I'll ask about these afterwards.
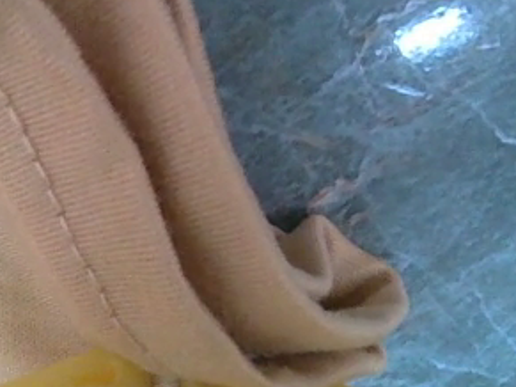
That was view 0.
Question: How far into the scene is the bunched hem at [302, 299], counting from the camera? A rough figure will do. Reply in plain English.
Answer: I'd estimate 8 cm.

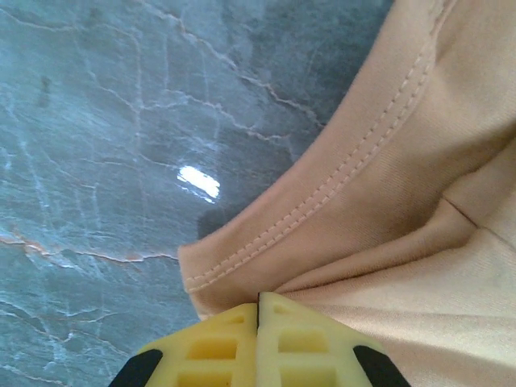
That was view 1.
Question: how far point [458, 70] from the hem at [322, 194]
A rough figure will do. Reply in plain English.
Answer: Straight line: 4 cm.

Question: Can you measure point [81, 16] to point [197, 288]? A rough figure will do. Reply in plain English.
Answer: Approximately 8 cm.

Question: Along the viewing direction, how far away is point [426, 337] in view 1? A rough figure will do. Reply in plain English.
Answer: Roughly 9 cm from the viewpoint.

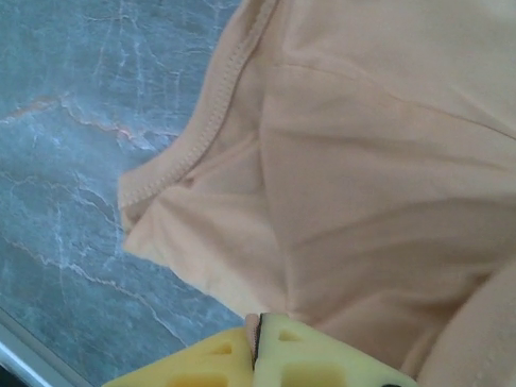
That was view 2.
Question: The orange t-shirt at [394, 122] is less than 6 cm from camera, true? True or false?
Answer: false

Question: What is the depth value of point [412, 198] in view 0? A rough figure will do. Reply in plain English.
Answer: Estimated at 9 cm.

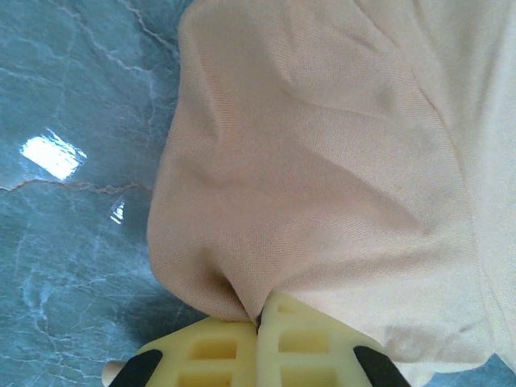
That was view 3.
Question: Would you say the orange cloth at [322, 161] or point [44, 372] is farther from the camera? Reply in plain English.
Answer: point [44, 372]

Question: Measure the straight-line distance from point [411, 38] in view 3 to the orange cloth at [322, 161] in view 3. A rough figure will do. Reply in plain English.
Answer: ~4 cm

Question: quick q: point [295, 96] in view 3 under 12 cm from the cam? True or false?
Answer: true

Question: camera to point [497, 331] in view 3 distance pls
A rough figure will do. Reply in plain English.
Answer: Somewhere near 14 cm.

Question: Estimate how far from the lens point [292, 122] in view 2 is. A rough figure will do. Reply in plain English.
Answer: It's about 15 cm away.

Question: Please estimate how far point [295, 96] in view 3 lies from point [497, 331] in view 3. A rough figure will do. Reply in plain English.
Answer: About 14 cm, straight-line.

